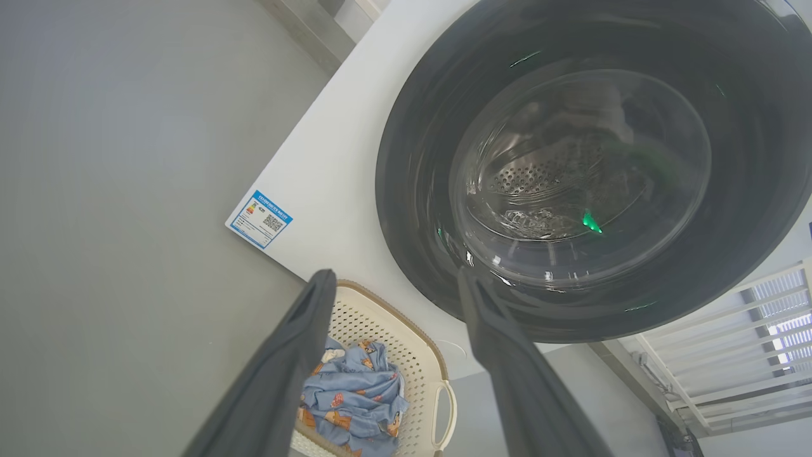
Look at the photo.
gripper aperture needed for the small blue label? [centimetres]
=> 6.7 cm
